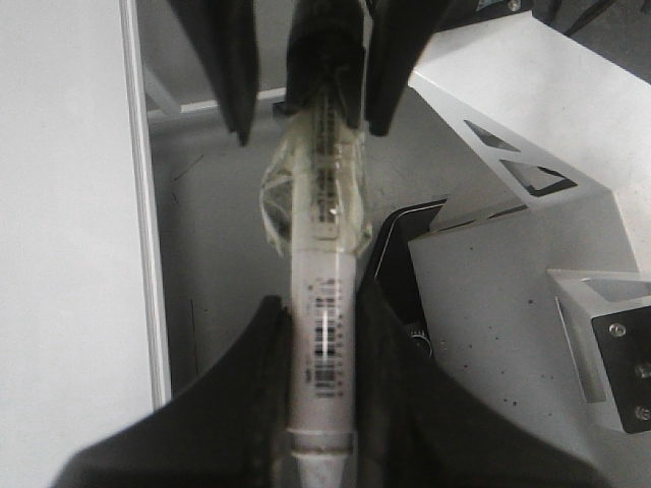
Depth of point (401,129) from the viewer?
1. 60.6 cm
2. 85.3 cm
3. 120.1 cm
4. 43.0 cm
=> 3.
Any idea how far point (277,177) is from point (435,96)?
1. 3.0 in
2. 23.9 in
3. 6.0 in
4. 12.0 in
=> 4.
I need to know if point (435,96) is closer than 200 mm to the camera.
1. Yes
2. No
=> 2.
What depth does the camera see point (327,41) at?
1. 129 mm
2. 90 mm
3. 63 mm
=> 1.
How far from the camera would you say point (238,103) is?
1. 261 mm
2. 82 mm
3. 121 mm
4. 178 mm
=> 3.
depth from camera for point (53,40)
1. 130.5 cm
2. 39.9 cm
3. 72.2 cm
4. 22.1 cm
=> 2.
